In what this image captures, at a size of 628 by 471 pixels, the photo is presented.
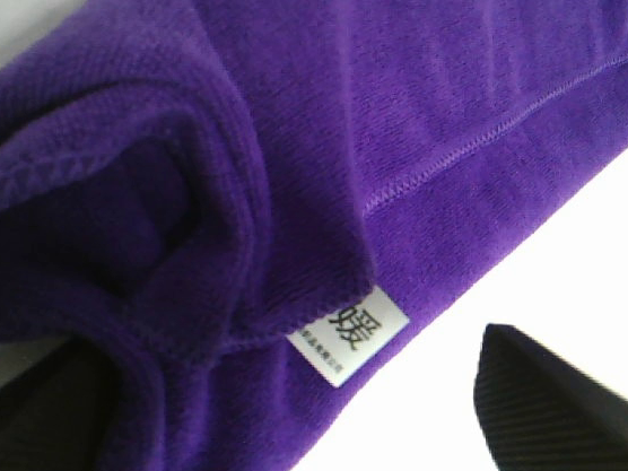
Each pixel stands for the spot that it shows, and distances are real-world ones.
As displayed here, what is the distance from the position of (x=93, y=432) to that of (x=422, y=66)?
13.1 centimetres

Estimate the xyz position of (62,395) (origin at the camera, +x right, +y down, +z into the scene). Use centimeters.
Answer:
(-4.2, 2.7, 9.3)

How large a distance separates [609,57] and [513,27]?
6.6 centimetres

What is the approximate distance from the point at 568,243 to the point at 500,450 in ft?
0.540

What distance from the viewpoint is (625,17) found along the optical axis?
24.2 centimetres

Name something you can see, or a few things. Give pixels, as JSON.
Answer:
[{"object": "tag", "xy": [350, 334]}]

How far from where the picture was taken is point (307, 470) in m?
0.176

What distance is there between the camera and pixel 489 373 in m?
0.116

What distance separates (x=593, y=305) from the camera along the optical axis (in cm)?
27.5

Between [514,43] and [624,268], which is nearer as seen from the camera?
[514,43]

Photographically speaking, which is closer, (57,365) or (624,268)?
(57,365)

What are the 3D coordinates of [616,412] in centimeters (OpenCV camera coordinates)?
(4.5, 2.6, 8.5)

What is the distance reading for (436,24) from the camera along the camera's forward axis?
17.3 centimetres

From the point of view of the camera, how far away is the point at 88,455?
0.342 feet

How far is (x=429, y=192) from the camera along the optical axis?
0.179 metres

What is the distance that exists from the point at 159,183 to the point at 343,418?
0.366 ft

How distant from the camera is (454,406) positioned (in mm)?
221

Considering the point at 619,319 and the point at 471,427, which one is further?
the point at 619,319
